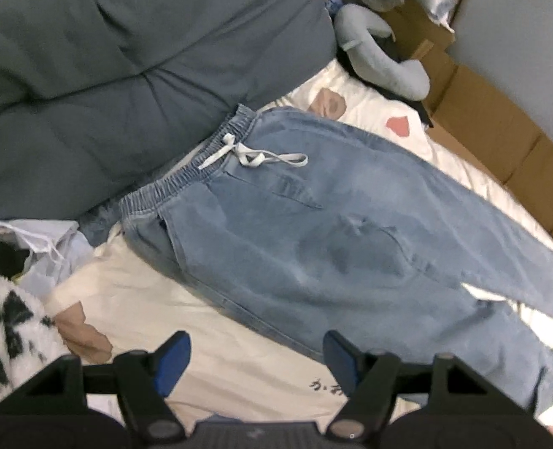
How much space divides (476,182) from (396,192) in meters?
0.284

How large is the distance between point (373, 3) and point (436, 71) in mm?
256

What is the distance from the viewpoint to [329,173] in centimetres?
55.4

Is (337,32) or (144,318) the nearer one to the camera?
(144,318)

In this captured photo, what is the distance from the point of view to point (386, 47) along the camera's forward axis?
2.257ft

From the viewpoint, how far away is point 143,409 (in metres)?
0.060

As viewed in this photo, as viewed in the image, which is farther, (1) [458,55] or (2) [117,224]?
(1) [458,55]

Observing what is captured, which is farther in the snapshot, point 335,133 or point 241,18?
point 335,133

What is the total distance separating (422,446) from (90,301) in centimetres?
42.7

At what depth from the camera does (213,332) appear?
1.274 ft

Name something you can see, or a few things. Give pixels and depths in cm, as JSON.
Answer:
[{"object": "bed", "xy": [183, 304], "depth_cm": 40.4}, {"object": "jeans", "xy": [343, 236], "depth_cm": 46.8}, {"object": "cushion", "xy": [90, 93], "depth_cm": 38.0}]

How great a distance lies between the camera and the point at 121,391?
0.068m

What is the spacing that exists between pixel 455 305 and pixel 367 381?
1.549ft

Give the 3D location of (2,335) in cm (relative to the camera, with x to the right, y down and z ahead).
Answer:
(-27.1, 10.4, 20.9)

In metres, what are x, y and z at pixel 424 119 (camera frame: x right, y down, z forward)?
(0.384, -0.278, 0.723)

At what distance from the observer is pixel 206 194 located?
0.481 metres

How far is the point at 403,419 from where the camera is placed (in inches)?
2.26

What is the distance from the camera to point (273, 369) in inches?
14.65
